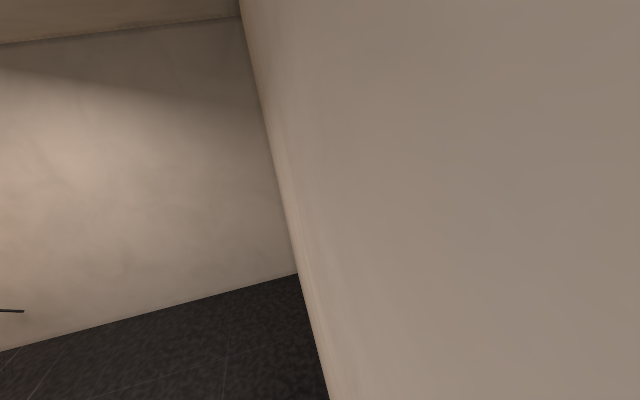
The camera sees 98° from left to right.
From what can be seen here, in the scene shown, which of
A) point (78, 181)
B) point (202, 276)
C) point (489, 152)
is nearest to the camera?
point (489, 152)

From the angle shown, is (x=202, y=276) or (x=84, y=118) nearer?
(x=84, y=118)

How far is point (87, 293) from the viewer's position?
2.65m

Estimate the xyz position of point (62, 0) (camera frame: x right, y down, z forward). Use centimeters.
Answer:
(-132.4, -102.6, 143.9)

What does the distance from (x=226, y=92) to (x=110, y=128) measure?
96.1cm

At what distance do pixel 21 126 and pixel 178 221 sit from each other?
1.30 meters

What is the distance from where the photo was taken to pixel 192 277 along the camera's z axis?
2830mm

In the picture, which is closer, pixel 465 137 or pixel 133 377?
pixel 465 137

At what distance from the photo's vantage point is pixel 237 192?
8.669 ft

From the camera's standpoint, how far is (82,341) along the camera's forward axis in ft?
8.57

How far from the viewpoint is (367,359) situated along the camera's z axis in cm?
26.3

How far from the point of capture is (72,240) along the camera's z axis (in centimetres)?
246.4

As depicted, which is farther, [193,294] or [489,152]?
[193,294]

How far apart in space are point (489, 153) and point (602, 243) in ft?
0.09

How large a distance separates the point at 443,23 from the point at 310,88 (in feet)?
0.61

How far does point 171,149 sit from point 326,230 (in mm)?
2470

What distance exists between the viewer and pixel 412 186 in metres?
0.10

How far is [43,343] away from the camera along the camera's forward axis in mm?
2667

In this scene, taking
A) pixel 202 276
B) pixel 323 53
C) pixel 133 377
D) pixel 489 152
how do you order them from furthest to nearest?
pixel 202 276 > pixel 133 377 > pixel 323 53 > pixel 489 152

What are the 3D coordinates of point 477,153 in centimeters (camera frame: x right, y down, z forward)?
(3.8, -1.1, 6.8)

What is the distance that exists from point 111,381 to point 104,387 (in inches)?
1.97

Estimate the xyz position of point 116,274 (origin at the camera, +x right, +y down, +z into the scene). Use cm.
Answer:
(-192.8, 70.6, 265.0)

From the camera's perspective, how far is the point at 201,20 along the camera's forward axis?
2140 mm
